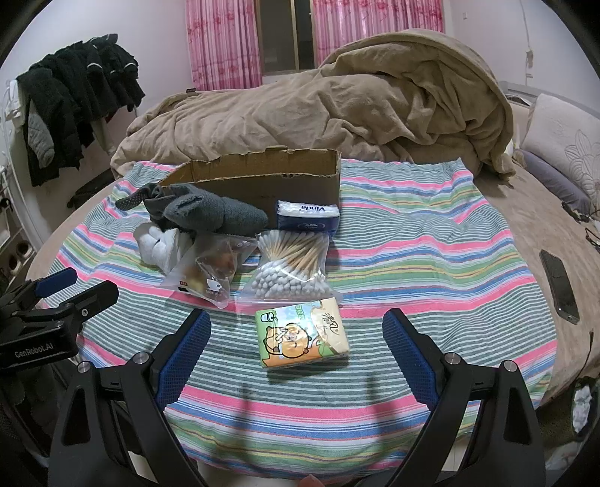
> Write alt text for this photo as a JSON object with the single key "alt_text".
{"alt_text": "Robot grippers facing a striped cloth on a bed, with small household items and a cardboard box laid out on it"}
> Is it the case that the point at (326, 308) is closer to the camera than the brown duvet at pixel (338, 105)? Answer yes or no.
Yes.
> Give me the depth of the green cartoon tissue pack at pixel (300, 333). I need it in centimetres. No need to be exact.
Roughly 16 centimeters.
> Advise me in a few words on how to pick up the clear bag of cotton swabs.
Pinch gently, keeping the bag upright
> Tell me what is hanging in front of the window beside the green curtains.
The curtains at the window are pink, not green, and nothing else is clearly hanging there.
> depth of the blue Vinda tissue pack at pixel (308, 221)
I need it in centimetres. No need to be exact.
Roughly 20 centimeters.
